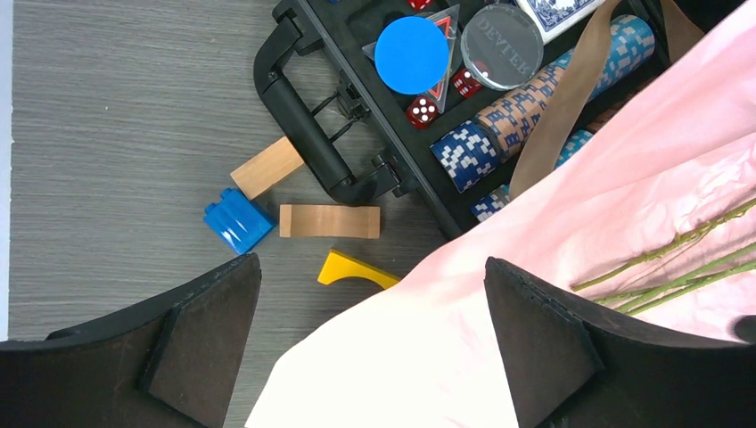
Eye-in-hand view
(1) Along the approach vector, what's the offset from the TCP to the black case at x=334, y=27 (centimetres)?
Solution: 18.1 centimetres
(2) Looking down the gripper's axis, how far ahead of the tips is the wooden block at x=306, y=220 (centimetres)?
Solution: 10.6 centimetres
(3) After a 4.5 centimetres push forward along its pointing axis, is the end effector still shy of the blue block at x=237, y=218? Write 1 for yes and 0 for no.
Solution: 1
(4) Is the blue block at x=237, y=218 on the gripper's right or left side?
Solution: Left
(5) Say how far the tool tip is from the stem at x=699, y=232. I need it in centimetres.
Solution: 35.5 centimetres
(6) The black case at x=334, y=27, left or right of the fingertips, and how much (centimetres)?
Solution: 2.5 centimetres to the left
